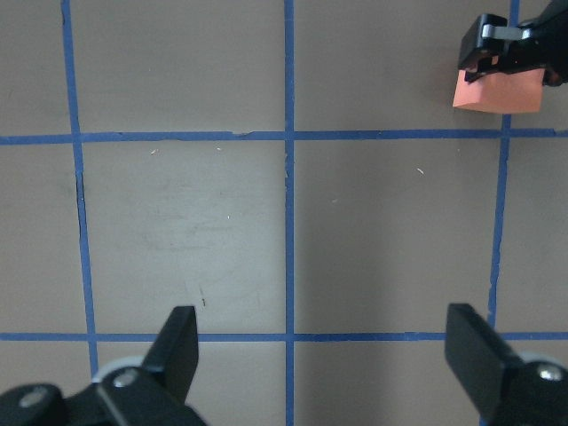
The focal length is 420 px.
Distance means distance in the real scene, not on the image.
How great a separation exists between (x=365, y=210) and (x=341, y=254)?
2.27 inches

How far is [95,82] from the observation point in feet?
1.500

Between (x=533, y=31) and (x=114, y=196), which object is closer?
(x=533, y=31)

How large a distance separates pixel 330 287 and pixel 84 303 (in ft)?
0.966

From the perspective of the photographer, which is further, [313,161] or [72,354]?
[72,354]

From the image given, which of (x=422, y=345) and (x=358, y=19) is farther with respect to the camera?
(x=422, y=345)

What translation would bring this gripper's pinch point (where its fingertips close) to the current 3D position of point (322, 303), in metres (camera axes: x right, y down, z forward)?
(0.026, 0.070, 0.333)

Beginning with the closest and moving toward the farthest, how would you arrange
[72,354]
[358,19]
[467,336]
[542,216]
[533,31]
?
[467,336], [533,31], [358,19], [542,216], [72,354]

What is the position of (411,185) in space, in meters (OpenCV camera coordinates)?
(0.136, -0.029, 0.470)

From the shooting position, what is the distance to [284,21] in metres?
0.445

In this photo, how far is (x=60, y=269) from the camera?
490 millimetres

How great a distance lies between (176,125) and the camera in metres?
0.463

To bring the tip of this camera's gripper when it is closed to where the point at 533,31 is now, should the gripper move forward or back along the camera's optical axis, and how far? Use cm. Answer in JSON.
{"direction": "forward", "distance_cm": 14.6}

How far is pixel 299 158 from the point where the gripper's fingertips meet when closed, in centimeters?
32.3

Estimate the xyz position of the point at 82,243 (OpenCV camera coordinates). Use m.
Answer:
(-0.244, 0.037, 0.485)

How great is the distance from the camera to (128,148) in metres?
0.468

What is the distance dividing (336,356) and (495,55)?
362mm

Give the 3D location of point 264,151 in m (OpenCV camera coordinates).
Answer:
(-0.029, -0.068, 0.467)

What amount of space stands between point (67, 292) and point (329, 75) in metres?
0.397

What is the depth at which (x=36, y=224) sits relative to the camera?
0.482 meters

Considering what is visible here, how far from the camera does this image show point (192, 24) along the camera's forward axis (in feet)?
1.465

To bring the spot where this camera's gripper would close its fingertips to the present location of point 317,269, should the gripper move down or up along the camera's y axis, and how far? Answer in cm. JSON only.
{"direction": "down", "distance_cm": 2.9}

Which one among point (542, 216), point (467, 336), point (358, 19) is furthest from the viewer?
point (542, 216)

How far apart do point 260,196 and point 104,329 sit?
0.251 meters

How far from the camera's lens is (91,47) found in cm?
45.1

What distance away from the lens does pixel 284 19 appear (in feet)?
1.460

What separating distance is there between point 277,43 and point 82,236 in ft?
1.024
